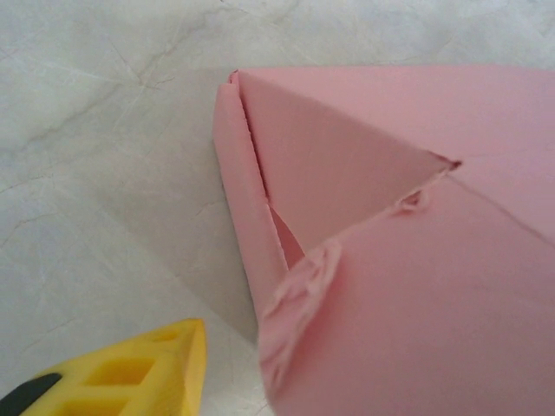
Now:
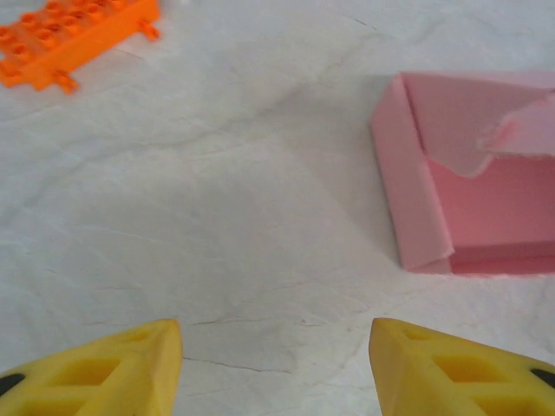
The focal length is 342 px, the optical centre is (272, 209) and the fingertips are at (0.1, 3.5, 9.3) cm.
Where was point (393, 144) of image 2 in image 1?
[236, 181]
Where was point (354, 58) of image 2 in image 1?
[190, 44]
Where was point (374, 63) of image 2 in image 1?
[220, 52]
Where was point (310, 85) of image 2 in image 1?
[125, 86]
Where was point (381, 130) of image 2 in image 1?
[222, 158]
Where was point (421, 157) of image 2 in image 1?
[264, 210]
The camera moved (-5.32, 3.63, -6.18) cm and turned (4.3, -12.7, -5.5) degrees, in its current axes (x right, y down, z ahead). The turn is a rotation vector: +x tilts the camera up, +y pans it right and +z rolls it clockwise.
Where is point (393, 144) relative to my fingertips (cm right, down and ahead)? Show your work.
In image 1: (236, 181)
Lens distortion: small
Without the rotation = (236, 181) rotated by (-4.3, 12.7, 5.5) degrees = (314, 207)
Disparity in x = 314 - 393 = -79 px
Pixels from centre = 314 - 272 = 42 px
Depth = (focal length · move right - pixels from centre · move ahead) / disparity = (342 · (-5.32) - 42 · (-6.18)) / (-79) = (-1819.44 - (-259.56)) / (-79) = -1559.88 / (-79) = 19.7 cm
Right of the camera = (x - centre x) · depth / focal length = (393 - 272) · 19.7 / 342 = 7.0 cm
Down from the camera = (y - centre y) · depth / focal length = (144 - 209) · 19.7 / 342 = -3.7 cm
Offset = (right, down, depth) - fingertips = (7.0, -3.7, 19.7) - (0.1, 3.5, 9.3) = (6.9, -7.2, 10.4) cm
If I closed now, would that point be between the fingertips? no
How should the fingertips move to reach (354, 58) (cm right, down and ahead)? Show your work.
In image 1: (190, 44)
Lens distortion: small
Without the rotation = (190, 44) rotated by (-4.3, 12.7, 5.5) degrees = (283, 75)
Disparity in x = 283 - 354 = -71 px
Pixels from centre = 283 - 272 = 11 px
Depth = (focal length · move right - pixels from centre · move ahead) / disparity = (342 · (-5.32) - 11 · (-6.18)) / (-71) = (-1819.44 - (-67.98)) / (-71) = -1751.46 / (-71) = 24.7 cm
Right of the camera = (x - centre x) · depth / focal length = (354 - 272) · 24.7 / 342 = 5.9 cm
Down from the camera = (y - centre y) · depth / focal length = (58 - 209) · 24.7 / 342 = -10.9 cm
Offset = (right, down, depth) - fingertips = (5.9, -10.9, 24.7) - (0.1, 3.5, 9.3) = (5.8, -14.4, 15.4) cm
If I closed now, would that point be between the fingertips? no
